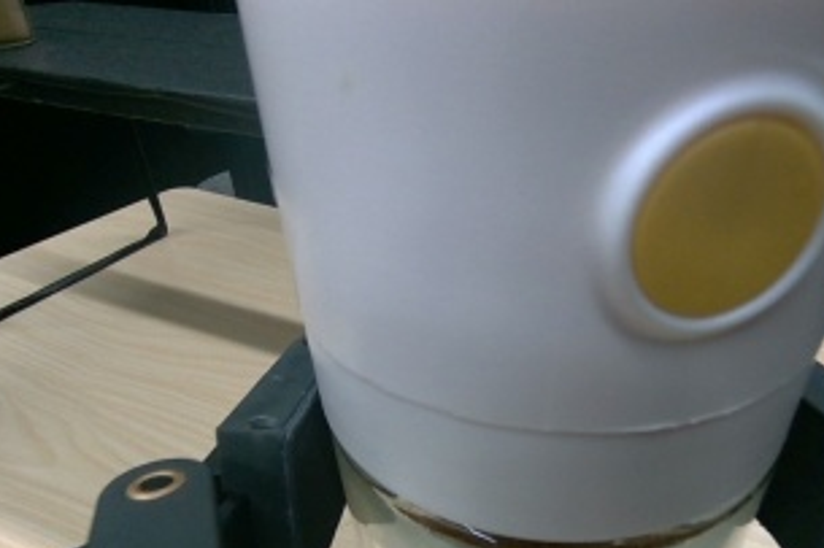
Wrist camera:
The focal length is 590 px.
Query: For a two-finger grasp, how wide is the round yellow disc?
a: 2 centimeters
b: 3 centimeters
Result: a
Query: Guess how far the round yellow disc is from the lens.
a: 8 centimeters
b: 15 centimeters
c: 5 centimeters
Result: c
